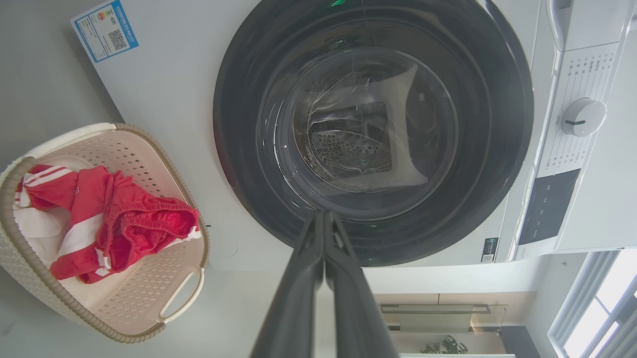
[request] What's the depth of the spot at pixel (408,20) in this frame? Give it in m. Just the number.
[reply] 0.303
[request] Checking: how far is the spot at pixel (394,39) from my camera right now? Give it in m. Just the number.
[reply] 0.328
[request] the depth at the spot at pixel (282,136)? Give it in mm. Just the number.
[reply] 437
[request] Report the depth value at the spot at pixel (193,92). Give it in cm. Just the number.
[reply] 38.2
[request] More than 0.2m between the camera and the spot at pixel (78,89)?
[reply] Yes.
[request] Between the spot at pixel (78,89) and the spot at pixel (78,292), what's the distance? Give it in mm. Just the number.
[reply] 325
